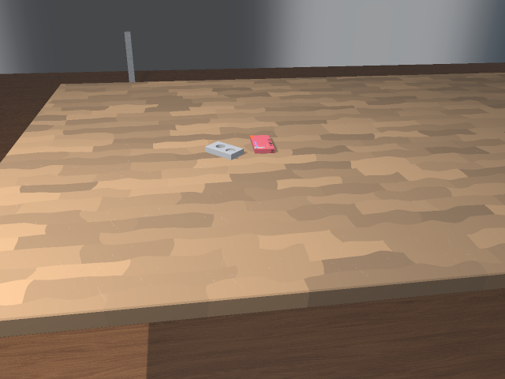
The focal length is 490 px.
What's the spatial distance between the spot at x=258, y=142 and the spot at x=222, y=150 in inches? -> 3.9 in
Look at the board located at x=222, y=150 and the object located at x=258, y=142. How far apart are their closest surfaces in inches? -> 1.0 in
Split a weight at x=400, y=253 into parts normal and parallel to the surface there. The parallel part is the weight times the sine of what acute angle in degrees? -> 0°
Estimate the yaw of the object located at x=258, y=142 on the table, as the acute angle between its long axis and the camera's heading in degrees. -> 7°
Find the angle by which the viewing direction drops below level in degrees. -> 26°
